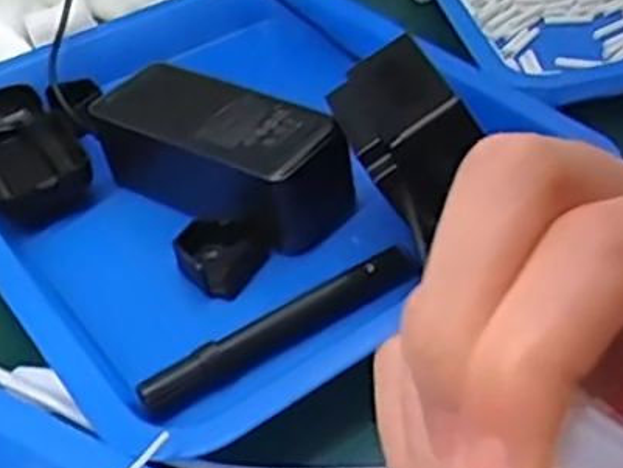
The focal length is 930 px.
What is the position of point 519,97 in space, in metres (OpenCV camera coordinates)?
(0.106, -0.070, 0.467)

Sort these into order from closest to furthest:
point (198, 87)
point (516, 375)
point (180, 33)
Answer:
1. point (516, 375)
2. point (198, 87)
3. point (180, 33)

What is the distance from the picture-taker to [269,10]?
60.3 cm

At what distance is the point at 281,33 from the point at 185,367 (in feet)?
0.948

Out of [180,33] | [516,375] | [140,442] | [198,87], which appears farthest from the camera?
[180,33]

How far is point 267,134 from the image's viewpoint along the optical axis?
437 mm

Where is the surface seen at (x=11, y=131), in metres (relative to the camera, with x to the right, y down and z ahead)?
(-0.167, -0.058, 0.543)

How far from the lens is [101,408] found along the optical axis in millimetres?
355

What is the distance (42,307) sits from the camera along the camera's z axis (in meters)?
0.400

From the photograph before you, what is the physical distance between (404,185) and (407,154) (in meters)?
0.013

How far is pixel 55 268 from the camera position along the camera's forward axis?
1.519ft

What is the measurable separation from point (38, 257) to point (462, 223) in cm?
36.7

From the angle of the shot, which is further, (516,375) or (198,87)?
(198,87)

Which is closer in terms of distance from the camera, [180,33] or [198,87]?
[198,87]

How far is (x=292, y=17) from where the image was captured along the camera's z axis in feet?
1.940

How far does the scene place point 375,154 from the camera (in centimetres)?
37.9

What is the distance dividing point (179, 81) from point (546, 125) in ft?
0.620

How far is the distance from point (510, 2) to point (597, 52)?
0.256 ft

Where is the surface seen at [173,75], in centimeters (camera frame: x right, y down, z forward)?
(-7.1, -8.3, 49.4)

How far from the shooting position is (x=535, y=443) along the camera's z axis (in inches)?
4.58

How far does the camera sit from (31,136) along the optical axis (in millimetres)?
540

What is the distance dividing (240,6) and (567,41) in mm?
215
